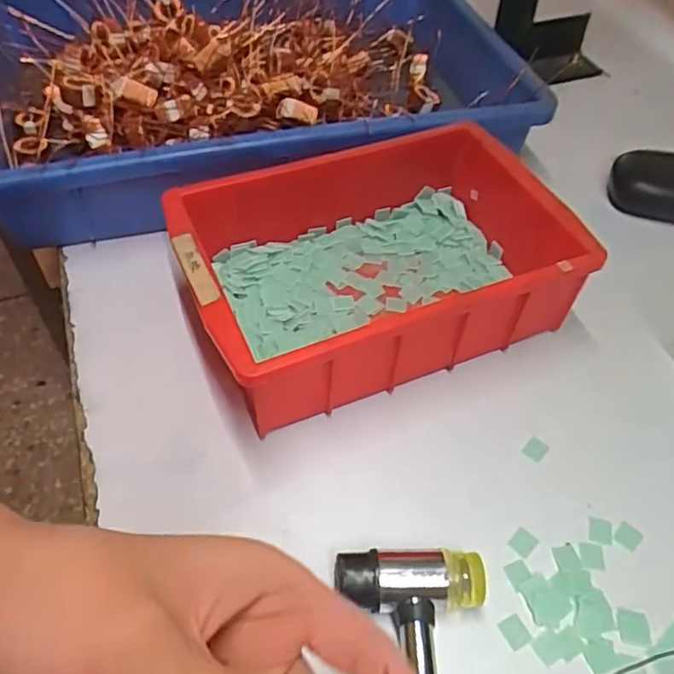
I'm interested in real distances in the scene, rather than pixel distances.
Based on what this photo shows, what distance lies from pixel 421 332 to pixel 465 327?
2.8 cm

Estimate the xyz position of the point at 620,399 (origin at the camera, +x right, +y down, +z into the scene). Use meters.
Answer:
(0.153, 0.034, 0.329)

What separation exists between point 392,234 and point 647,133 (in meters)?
0.300

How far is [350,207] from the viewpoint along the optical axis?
0.380 meters

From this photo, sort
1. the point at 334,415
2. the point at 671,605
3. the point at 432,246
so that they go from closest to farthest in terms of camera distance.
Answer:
the point at 671,605, the point at 334,415, the point at 432,246

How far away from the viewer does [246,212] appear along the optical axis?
13.77 inches

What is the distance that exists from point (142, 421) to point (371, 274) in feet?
0.517

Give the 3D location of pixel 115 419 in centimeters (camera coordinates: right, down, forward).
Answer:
(-11.3, 4.2, 31.2)

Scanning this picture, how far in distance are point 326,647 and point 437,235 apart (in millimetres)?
271

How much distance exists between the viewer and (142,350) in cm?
33.3

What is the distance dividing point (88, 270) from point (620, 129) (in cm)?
45.7

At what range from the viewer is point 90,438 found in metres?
0.306

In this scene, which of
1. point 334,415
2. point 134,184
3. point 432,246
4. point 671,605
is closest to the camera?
point 671,605

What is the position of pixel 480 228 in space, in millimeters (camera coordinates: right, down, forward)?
(91, -69, 389)

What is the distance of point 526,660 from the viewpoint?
247mm

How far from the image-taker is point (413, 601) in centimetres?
24.3

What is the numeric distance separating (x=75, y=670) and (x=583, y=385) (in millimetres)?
280

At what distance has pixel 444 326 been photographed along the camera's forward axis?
290 millimetres

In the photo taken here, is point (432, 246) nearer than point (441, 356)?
No

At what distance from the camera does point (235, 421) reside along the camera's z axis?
313 millimetres

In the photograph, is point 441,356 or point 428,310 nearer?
point 428,310

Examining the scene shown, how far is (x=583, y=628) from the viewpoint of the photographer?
25.4 centimetres
